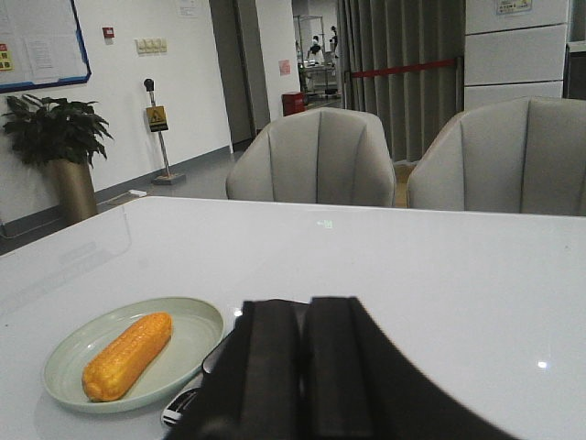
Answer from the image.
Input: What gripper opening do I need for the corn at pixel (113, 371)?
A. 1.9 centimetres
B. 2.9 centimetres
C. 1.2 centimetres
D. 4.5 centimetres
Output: D.
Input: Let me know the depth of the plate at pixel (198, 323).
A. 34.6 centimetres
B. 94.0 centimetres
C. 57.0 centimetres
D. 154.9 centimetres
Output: C.
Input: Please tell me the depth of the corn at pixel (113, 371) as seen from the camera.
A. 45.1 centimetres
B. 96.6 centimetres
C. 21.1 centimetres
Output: A.
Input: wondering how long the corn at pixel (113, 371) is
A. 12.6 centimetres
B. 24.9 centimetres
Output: A.
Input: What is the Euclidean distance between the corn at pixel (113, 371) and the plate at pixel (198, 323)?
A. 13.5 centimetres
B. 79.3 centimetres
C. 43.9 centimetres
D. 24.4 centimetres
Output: A.
